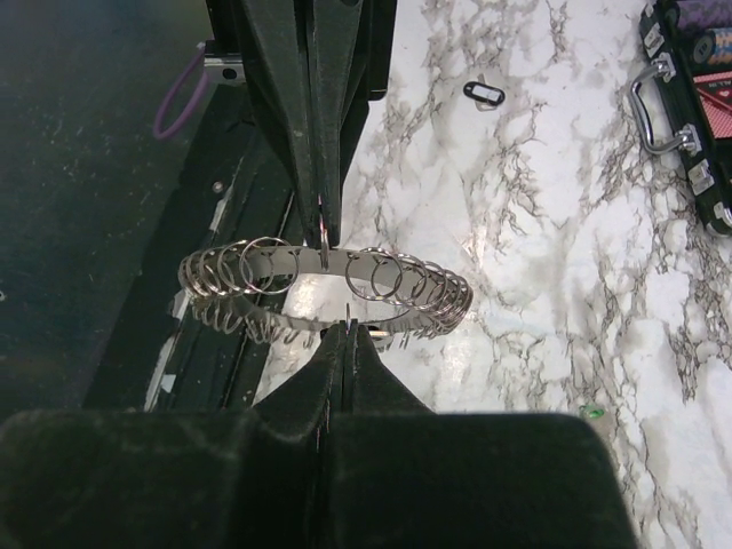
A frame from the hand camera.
Query: how far is it the point at x=515, y=345 to the point at x=622, y=381
[a] 203 millimeters
[b] 24 millimeters
[c] 49 millimeters
[d] 100 millimeters
Result: [d] 100 millimeters
Query: Depth to the point at x=601, y=44, please.
[a] 537 millimeters
[b] 1592 millimeters
[c] 925 millimeters
Result: [a] 537 millimeters
Query: Camera distance of the point at x=515, y=345?
[a] 222 millimeters
[b] 417 millimeters
[c] 118 millimeters
Result: [b] 417 millimeters
Query: Can you tell how far the point at x=622, y=381 is from the camera?
[a] 403 millimeters
[b] 213 millimeters
Result: [a] 403 millimeters
Query: distance from camera to the point at x=710, y=323?
[a] 192 millimeters
[b] 419 millimeters
Result: [b] 419 millimeters
Query: Distance from camera to the point at x=207, y=121: does it exceed 240 millimeters?
[a] No
[b] Yes
Result: [b] Yes
